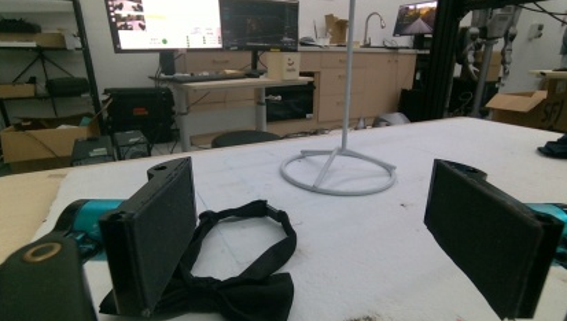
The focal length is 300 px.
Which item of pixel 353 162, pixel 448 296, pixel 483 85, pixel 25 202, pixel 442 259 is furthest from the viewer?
pixel 483 85

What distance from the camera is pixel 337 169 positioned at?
1.200ft

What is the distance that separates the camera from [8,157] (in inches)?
74.76

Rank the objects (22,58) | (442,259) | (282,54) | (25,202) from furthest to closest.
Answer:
(22,58), (282,54), (25,202), (442,259)

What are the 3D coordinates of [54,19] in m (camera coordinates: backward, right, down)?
(-2.317, -1.820, -1.117)

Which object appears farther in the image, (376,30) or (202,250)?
(376,30)

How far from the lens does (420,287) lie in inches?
7.06

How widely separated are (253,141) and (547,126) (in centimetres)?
206.8

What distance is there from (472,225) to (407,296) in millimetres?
116

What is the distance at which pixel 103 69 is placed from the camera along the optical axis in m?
2.551

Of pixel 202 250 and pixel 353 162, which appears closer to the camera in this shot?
pixel 202 250

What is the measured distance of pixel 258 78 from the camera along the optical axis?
1.680 metres

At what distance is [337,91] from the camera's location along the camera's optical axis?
10.025ft

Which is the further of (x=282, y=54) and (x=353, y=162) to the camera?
(x=282, y=54)

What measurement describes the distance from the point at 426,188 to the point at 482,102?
12.962 ft

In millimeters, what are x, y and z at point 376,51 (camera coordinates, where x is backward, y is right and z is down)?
(-3155, 991, -1160)

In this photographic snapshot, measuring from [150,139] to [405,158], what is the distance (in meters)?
2.488

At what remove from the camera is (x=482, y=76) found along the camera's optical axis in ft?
10.865

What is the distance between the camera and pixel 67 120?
223.6cm

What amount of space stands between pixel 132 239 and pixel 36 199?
1.058 ft

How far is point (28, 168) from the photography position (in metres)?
1.938

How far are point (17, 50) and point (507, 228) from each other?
3262mm

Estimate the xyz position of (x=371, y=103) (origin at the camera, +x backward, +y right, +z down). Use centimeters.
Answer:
(-329.7, 97.1, -63.1)
